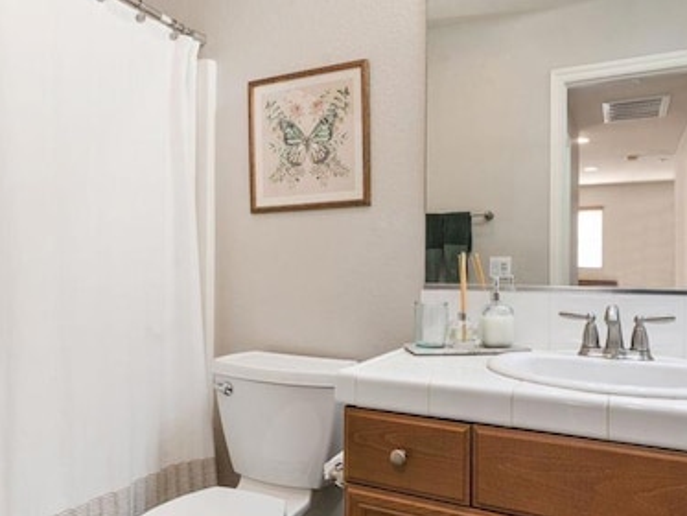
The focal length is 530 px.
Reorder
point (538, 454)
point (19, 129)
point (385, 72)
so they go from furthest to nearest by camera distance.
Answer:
point (385, 72) → point (19, 129) → point (538, 454)

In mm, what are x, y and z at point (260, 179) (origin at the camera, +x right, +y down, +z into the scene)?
(-298, -282, 1939)

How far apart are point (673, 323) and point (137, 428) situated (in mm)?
1554

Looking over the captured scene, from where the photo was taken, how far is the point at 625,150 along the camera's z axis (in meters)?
1.42

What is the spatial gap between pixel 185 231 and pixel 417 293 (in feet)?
2.70

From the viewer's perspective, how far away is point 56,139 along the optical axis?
58.1 inches

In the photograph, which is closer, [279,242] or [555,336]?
[555,336]

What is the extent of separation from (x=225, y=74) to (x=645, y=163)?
1447 millimetres

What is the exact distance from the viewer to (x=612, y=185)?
143cm

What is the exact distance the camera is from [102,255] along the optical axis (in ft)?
5.20

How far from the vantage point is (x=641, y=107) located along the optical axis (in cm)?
140

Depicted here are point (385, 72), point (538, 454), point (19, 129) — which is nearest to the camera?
point (538, 454)

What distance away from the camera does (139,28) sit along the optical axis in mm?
1750

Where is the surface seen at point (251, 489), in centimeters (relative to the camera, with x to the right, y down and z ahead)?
(-28, 72, 166)

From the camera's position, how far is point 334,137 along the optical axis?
179cm

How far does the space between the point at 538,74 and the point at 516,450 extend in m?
1.06

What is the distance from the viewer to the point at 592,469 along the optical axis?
0.92 meters

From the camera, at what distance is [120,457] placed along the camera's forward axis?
5.28ft

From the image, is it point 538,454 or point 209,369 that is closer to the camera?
point 538,454

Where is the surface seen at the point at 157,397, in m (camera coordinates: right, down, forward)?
(-0.60, 0.45, 1.74)

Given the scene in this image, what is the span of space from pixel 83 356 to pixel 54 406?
0.15 meters

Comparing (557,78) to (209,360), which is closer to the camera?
(557,78)

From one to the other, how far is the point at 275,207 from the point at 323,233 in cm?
21
